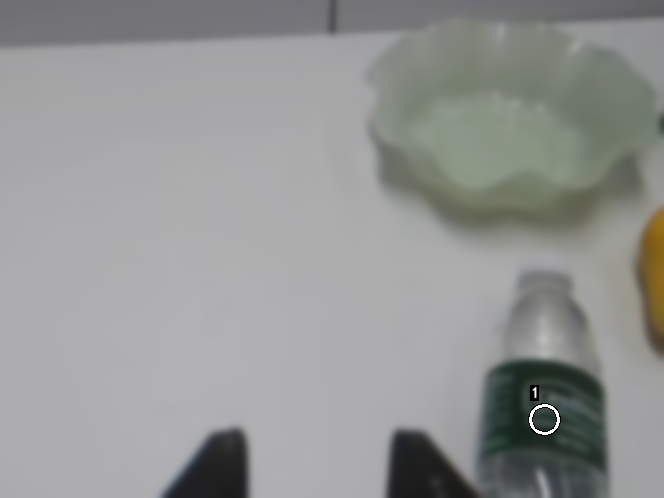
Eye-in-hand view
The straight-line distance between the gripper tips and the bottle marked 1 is 25.4 centimeters.
